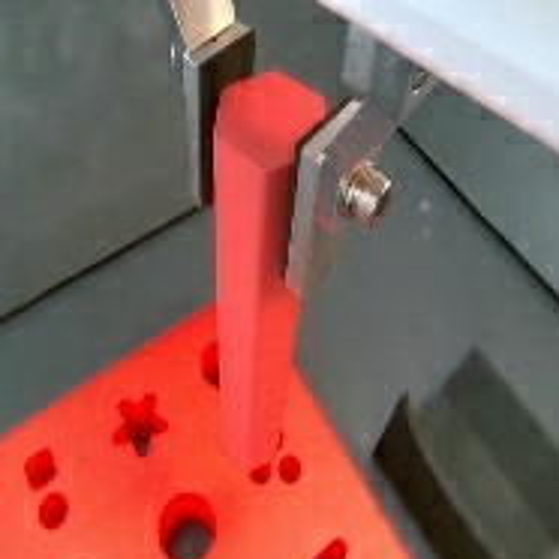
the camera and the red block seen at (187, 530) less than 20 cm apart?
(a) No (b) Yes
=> (a) No
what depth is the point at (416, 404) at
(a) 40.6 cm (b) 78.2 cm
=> (a) 40.6 cm
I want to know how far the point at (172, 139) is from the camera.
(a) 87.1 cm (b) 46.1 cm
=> (b) 46.1 cm
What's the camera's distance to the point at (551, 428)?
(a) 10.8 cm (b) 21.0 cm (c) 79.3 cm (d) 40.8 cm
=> (d) 40.8 cm
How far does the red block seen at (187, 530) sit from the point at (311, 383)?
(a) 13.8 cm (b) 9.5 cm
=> (a) 13.8 cm
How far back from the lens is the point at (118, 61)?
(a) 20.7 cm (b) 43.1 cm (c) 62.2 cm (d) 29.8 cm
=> (b) 43.1 cm
